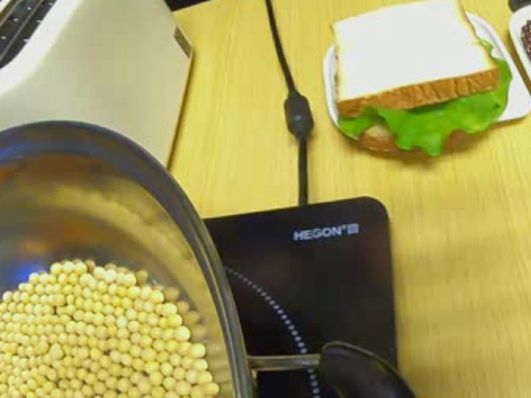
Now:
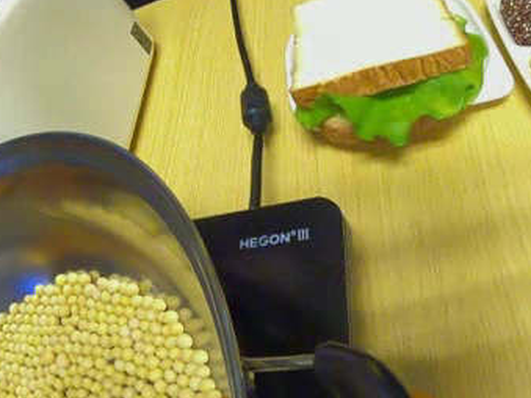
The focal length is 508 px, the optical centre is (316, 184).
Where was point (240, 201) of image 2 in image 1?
[288, 198]
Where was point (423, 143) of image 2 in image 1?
[452, 154]
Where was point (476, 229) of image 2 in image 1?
[497, 233]
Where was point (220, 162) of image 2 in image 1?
[263, 162]
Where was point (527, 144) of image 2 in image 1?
out of view
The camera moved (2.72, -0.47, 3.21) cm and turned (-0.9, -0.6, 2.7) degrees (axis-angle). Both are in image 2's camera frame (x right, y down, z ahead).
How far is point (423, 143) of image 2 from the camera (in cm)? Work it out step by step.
Same point in image 1: (452, 154)
Lens distortion: too large to triangulate
Depth by eye ≈ 28.5 cm
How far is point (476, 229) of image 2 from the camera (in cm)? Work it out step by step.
Same point in image 1: (497, 233)
Lens distortion: too large to triangulate
Depth by eye ≈ 24.3 cm
